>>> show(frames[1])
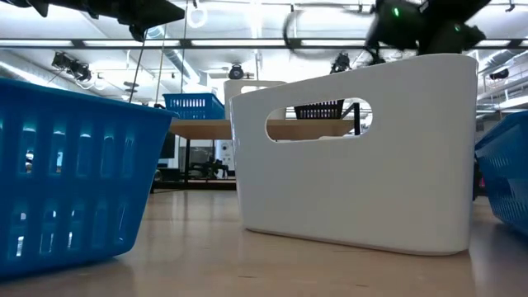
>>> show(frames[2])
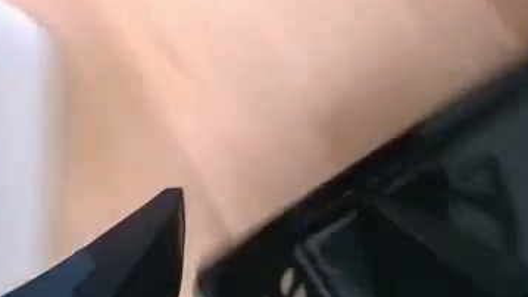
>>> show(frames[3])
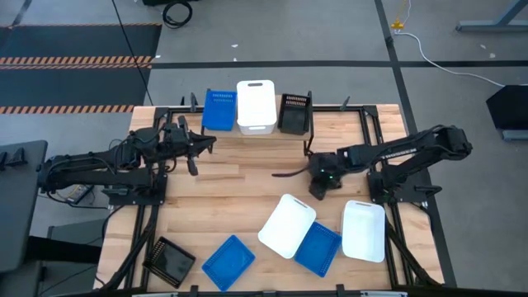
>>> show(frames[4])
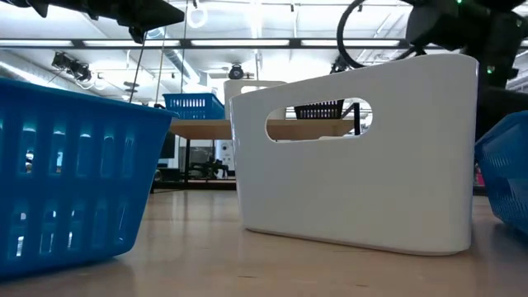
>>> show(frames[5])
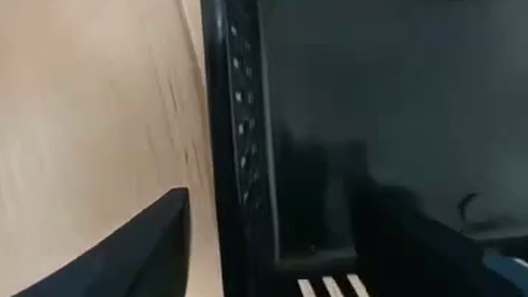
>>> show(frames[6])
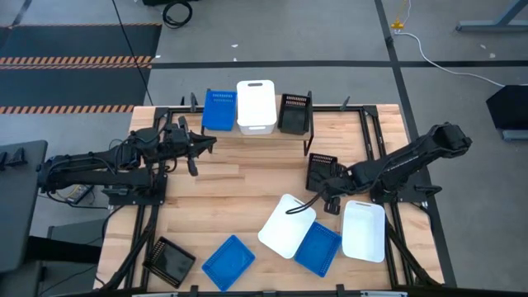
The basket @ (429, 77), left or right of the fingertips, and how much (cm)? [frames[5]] right by 4.6
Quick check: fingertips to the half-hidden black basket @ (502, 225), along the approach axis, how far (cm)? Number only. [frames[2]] 3.2
